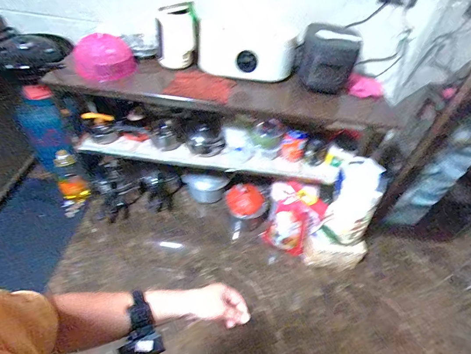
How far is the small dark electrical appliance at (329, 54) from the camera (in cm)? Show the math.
Opposite edges: (336, 25), (321, 93)
Physical span ≈ 30.3 cm
Apparent span = sqrt((336 - 321)^2 + (93 - 25)^2) = 70 px
Focal length ≈ 300 px
Depth = focal length * physical span / apparent span = 300 * 30.3 / 70 = 129.9 cm
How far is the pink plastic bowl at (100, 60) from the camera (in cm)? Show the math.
Opposite edges: (72, 58), (135, 58)
Physical span ≈ 26.0 cm
Apparent span = 135 - 72 = 63 px
Depth = focal length * physical span / apparent span = 300 * 26.0 / 63 = 123.8 cm
